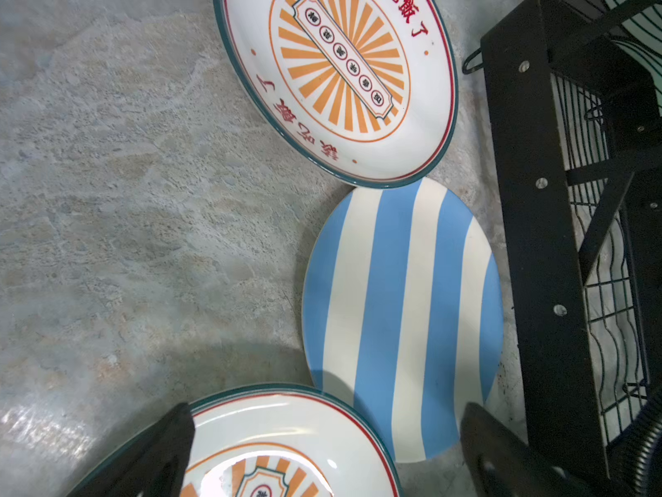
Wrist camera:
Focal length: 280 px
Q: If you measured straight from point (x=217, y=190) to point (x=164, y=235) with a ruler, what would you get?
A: approx. 38 mm
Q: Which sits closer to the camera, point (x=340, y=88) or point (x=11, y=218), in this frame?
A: point (x=11, y=218)
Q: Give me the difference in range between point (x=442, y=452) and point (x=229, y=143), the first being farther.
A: approx. 37 mm
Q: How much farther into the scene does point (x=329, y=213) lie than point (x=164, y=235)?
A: approx. 51 mm
